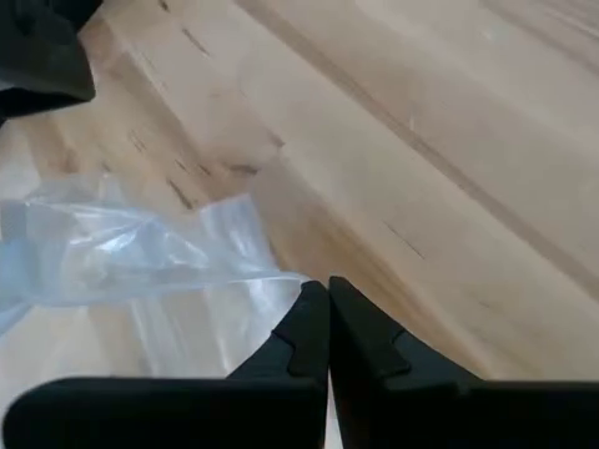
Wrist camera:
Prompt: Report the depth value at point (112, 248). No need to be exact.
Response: 28 cm.

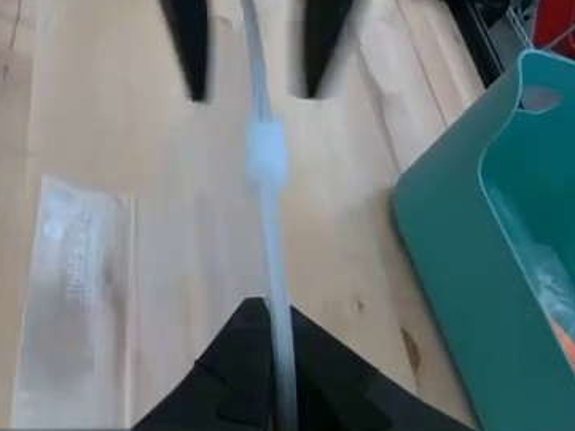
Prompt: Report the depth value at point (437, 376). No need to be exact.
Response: 32 cm.

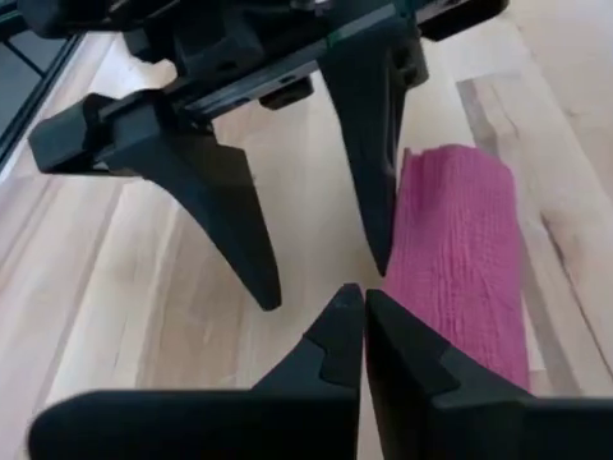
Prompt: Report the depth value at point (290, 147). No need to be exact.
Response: 25 cm.

